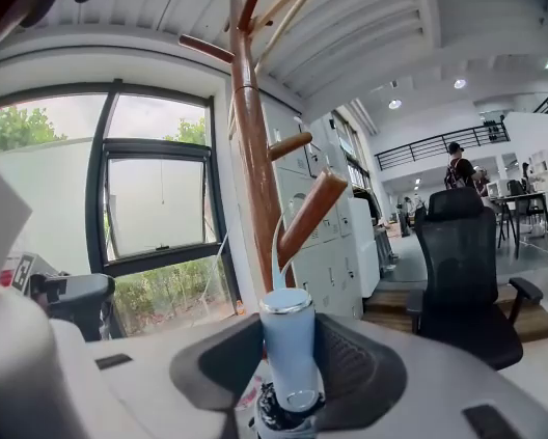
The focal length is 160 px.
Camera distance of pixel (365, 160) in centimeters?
511

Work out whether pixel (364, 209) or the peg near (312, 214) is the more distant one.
pixel (364, 209)

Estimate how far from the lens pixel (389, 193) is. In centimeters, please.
521

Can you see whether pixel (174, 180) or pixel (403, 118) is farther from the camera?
pixel (403, 118)

